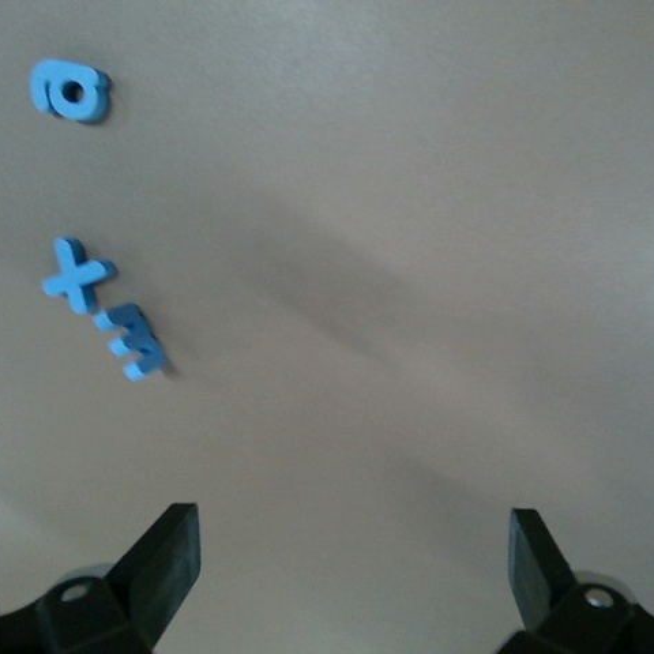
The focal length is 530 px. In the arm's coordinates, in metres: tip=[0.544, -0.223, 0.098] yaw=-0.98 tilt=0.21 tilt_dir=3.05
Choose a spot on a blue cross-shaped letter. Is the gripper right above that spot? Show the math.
Blue cross-shaped letter: at (79, 273)
Going straight down, the gripper lands at: (395, 405)
Gap right in the picture ≈ -0.158 m
Gap up in the picture ≈ 0.068 m
Picture right, in the arm's axes = (cos(yaw), sin(yaw)) = (cos(-0.98), sin(-0.98)) = (0.557, -0.830)
Picture up, in the arm's axes = (-sin(yaw), cos(yaw)) = (0.830, 0.557)
Move = gap right × picture right + gap up × picture up = -0.158 × (0.557, -0.830) + 0.068 × (0.830, 0.557) = (-0.032, 0.169) m
Goal = tip + move = (0.544, -0.223) + (-0.032, 0.169) = (0.512, -0.054) m
Distance to move = √((-0.032)² + 0.169²) = 0.172 m
Lined up (within 0.02 m)? 0.172 ≥ 0.02, so no
